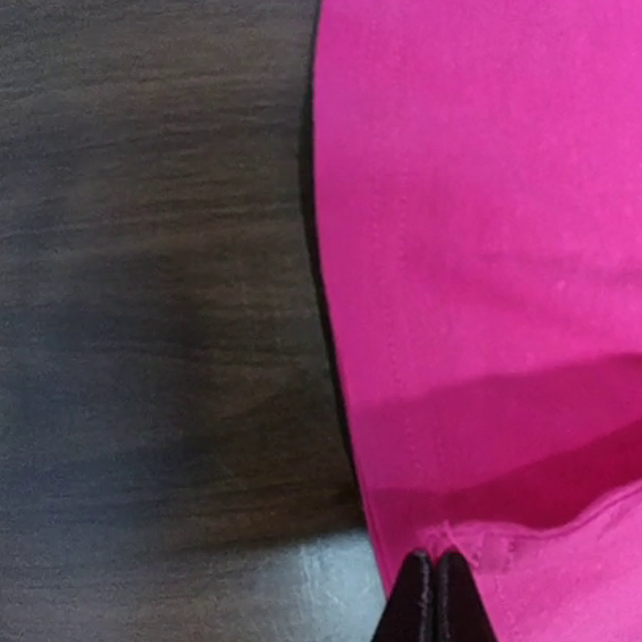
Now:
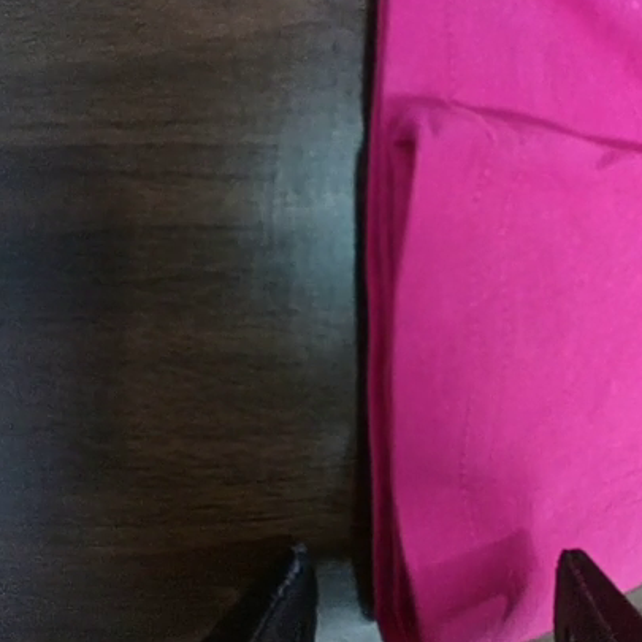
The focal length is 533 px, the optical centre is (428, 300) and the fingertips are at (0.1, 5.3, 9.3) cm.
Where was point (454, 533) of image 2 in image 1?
out of view
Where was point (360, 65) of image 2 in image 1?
[339, 431]
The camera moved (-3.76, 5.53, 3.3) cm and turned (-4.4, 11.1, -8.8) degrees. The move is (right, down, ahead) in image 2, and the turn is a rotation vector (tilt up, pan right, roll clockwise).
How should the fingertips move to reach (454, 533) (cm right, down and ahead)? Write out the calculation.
Match in image 1: out of view, so can't triangulate
Estimated depth ≈ 10.4 cm
Right of the camera ≈ 0.5 cm
Down from the camera ≈ 4.9 cm
Offset = (right, down, depth) − fingertips = (0.5, 4.9, 10.4) − (0.1, 5.3, 9.3) = (0.4, -0.4, 1.1) cm
If I closed now, would that point be between the fingertips? maybe
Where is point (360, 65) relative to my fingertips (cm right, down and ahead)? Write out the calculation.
Match in image 1: (339, 431)
Lens distortion: noticeable, but triangulation still works here
With the camera's turn undone = (339, 431) rotated by (4.4, -11.1, 8.8) degrees = (213, 371)
Disparity in y = 371 − 65 = 306 px
Pixels from centre = 371 − 300 = 71 px
Depth = (focal length × move down − pixels from centre × move ahead) / disparity = (533 × 5.53 − 71 × 3.3) / 306 = (2947.49 − 234.3) / 306 = 2713.19 / 306 = 8.9 cm
Right of the camera ≈ -1.2 cm
Down from the camera ≈ -4.2 cm
Offset = (right, down, depth) − fingertips = (-1.2, -4.2, 8.9) − (0.1, 5.3, 9.3) = (-1.3, -9.5, -0.4) cm
If I closed now, would that point be between the fingertips? no
